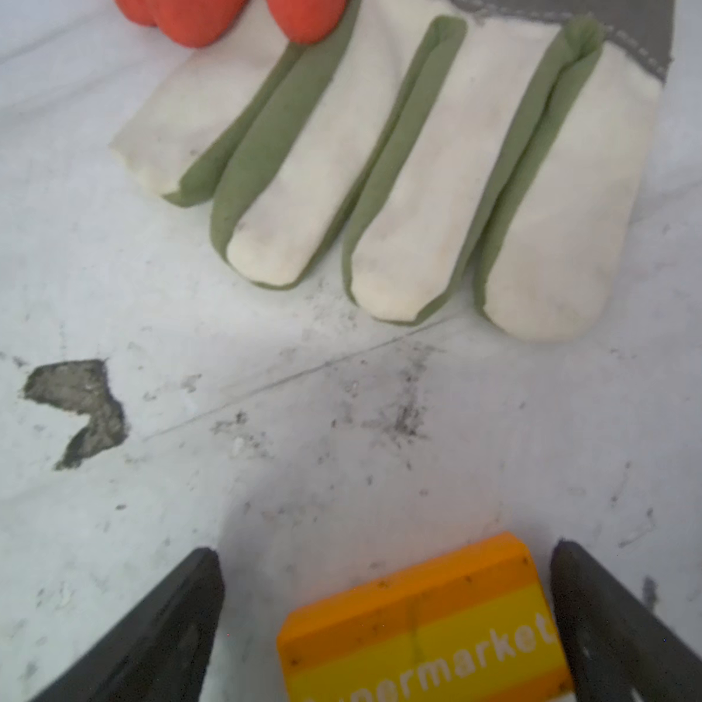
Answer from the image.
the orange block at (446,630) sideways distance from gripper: 15 mm to the right
